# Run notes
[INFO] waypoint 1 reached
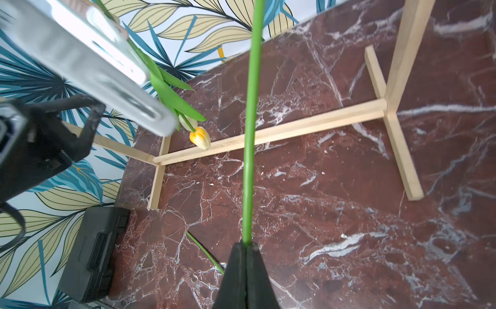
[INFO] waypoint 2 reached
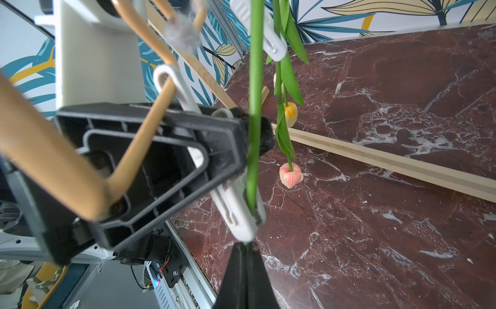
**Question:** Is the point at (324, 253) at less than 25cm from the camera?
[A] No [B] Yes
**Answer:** A

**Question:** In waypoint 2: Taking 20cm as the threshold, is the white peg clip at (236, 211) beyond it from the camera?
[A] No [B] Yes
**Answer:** A

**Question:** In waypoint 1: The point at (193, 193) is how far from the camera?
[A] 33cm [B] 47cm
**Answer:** B

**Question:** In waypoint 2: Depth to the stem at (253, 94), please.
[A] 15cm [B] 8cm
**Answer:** B

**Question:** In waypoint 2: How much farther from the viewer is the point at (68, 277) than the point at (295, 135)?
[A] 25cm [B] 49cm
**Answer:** A

